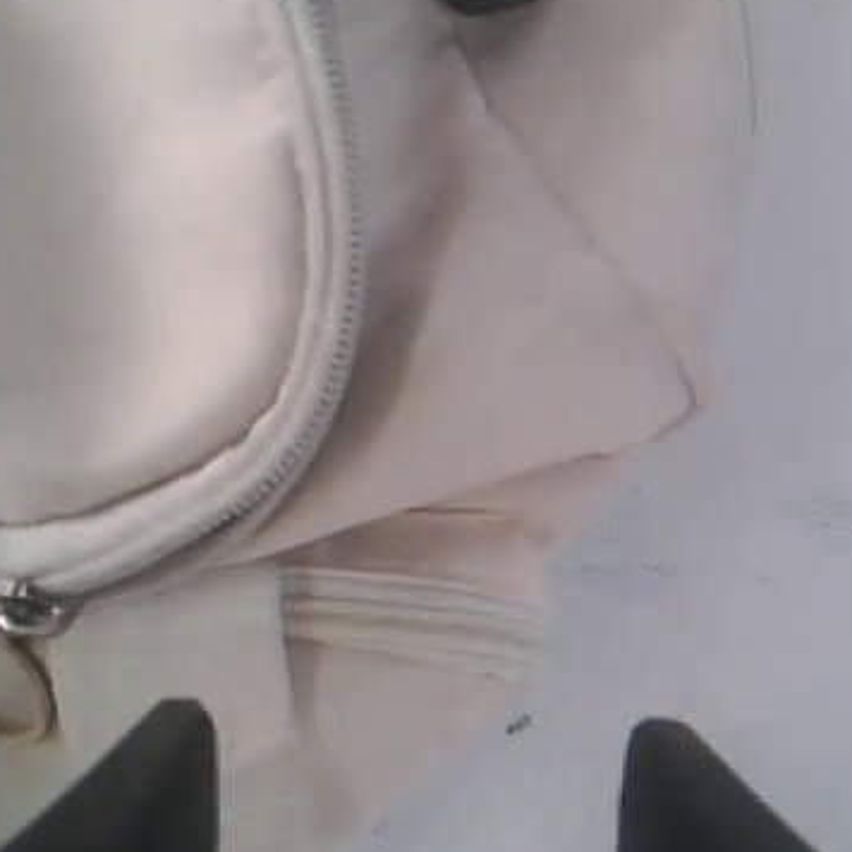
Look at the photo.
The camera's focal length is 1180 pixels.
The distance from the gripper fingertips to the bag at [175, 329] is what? around 7.6 cm
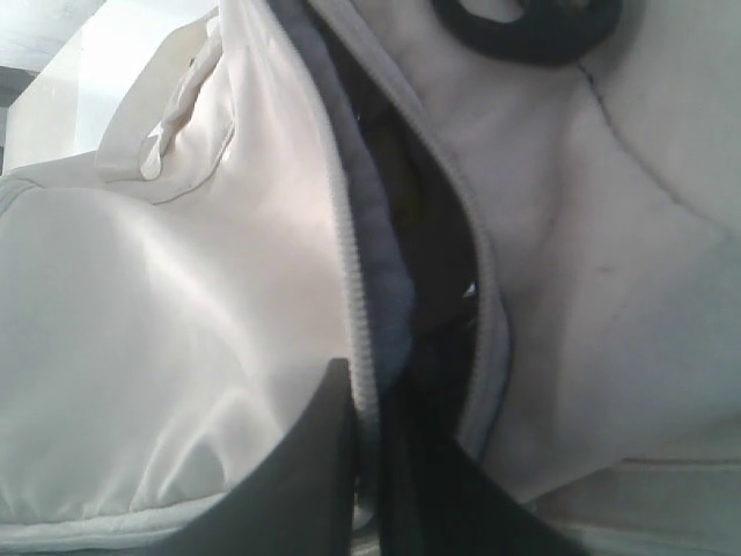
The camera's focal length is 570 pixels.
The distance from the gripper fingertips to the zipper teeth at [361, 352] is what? around 2.6 cm
